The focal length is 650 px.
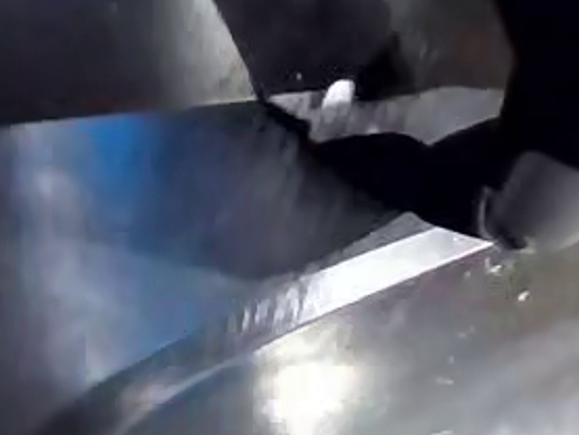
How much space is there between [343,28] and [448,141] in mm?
21

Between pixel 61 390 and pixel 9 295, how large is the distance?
1.3cm

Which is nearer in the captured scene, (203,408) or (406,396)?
(203,408)

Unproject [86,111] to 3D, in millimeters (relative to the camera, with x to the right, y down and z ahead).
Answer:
(-23, -12, 74)

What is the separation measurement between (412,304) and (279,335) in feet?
0.094

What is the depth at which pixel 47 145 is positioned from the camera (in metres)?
0.071

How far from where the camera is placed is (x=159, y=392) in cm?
8.0

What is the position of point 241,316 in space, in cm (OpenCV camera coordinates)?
(-0.7, 1.4, 8.8)

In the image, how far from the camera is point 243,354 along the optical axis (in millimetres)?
88

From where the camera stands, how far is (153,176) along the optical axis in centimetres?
8.0

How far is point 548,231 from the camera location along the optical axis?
0.078 m

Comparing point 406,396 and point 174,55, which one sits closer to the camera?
point 174,55

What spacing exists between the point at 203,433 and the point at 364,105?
0.173 ft

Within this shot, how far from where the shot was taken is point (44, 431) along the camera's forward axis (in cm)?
7.2

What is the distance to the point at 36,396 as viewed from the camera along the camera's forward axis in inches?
2.79

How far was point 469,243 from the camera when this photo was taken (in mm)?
118

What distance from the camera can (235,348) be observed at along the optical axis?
0.087 metres

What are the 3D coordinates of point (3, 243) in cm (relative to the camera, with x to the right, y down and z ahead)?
(-3.1, 0.3, 6.8)

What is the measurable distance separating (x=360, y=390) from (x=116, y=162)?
54 millimetres
